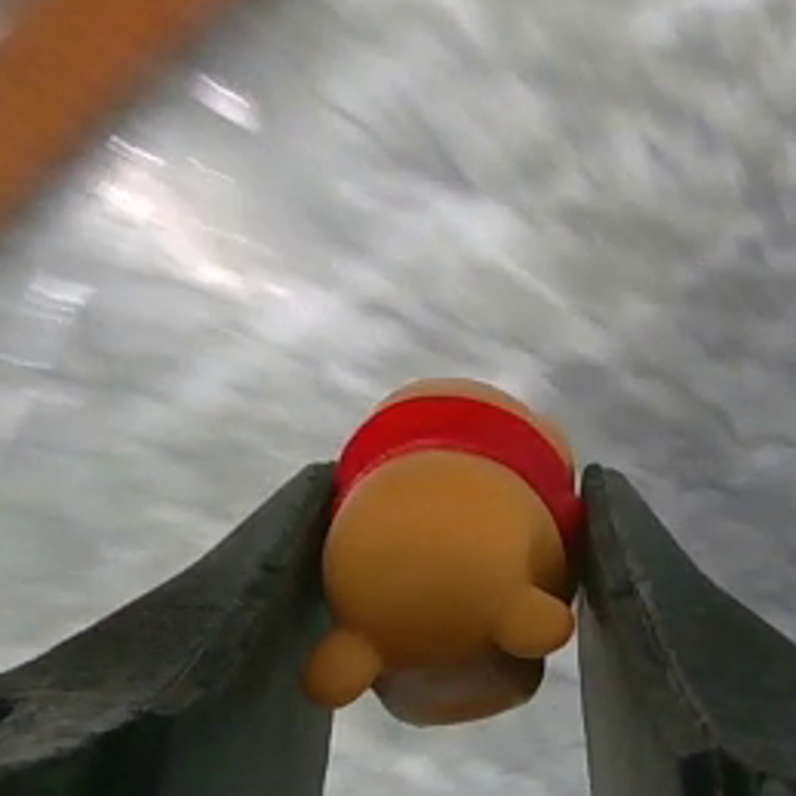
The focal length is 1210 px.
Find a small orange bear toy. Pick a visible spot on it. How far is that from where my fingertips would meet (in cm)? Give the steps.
Where the fingertips would meet: at (459, 496), depth ≈ 14.9 cm
Small orange bear toy: at (450, 554), depth ≈ 11.8 cm
Ahead = object depth - fingertip depth = 11.8 - 14.9 = -3.1 cm
Right of the fingertips ≈ 0.0 cm
Down from the fingertips ≈ 0.2 cm
Distance = √(ahead² + right² + down²) = √((-3.1)² + 0.0² + 0.2²) = 3.1 cm
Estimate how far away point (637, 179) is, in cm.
19.5
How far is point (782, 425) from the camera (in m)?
0.202
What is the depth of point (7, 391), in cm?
21.4
